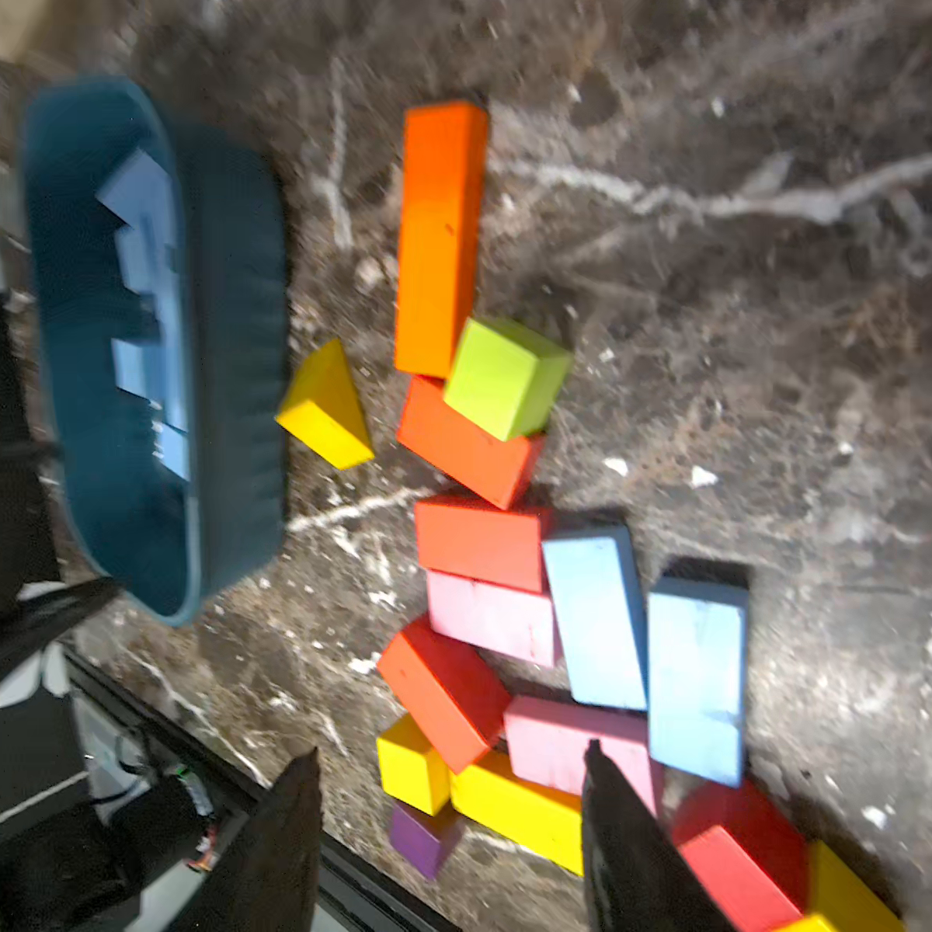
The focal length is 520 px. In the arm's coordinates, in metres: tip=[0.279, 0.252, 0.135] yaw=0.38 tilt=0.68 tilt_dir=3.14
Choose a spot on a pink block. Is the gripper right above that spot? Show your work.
Pink block: pixel (488, 616)
Where the gripper would land: (646, 568)
Offset right in the picture ≈ -0.058 m
Offset up in the picture ≈ -0.030 m
Picture right, in the arm's axes = (cos(yaw), sin(yaw)) = (cos(0.38), sin(0.38)) = (0.929, 0.371)
Picture up, in the arm's axes = (-sin(yaw), cos(yaw)) = (-0.371, 0.929)
Move = offset right · picture right + offset up · picture up = -0.058 · (0.929, 0.371) + (-0.030) · (-0.371, 0.929) = (-0.043, -0.049) m
Target = tip + move = (0.279, 0.252) + (-0.043, -0.049) = (0.236, 0.203) m
Distance to move = √((-0.043)² + (-0.049)²) = 0.065 m
Lined up (within 0.02 m)? 0.065 ≥ 0.02, so no
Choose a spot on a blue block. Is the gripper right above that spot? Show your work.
Blue block: pixel (586, 558)
Where the gripper would land: (646, 568)
Offset right in the picture ≈ -0.017 m
Offset up in the picture ≈ 0.004 m
Picture right, in the arm's axes = (cos(yaw), sin(yaw)) = (cos(0.38), sin(0.38)) = (0.929, 0.371)
Picture up, in the arm's axes = (-sin(yaw), cos(yaw)) = (-0.371, 0.929)
Move = offset right · picture right + offset up · picture up = -0.017 · (0.929, 0.371) + 0.004 · (-0.371, 0.929) = (-0.017, -0.003) m
Target = tip + move = (0.279, 0.252) + (-0.017, -0.003) = (0.262, 0.249) m
Distance to move = √((-0.017)² + (-0.003)²) = 0.017 m
Lined up (within 0.02 m)? 0.017 < 0.02, so yes
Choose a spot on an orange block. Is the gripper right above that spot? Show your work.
Orange block: pixel (446, 127)
Where the gripper would land: (646, 568)
Offset right in the picture ≈ -0.077 m
Offset up in the picture ≈ 0.144 m
Picture right, in the arm's axes = (cos(yaw), sin(yaw)) = (cos(0.38), sin(0.38)) = (0.929, 0.371)
Picture up, in the arm's axes = (-sin(yaw), cos(yaw)) = (-0.371, 0.929)
Move = offset right · picture right + offset up · picture up = -0.077 · (0.929, 0.371) + 0.144 · (-0.371, 0.929) = (-0.125, 0.105) m
Target = tip + move = (0.279, 0.252) + (-0.125, 0.105) = (0.154, 0.357) m
Distance to move = √((-0.125)² + 0.105²) = 0.163 m
Lined up (within 0.02 m)? 0.163 ≥ 0.02, so no
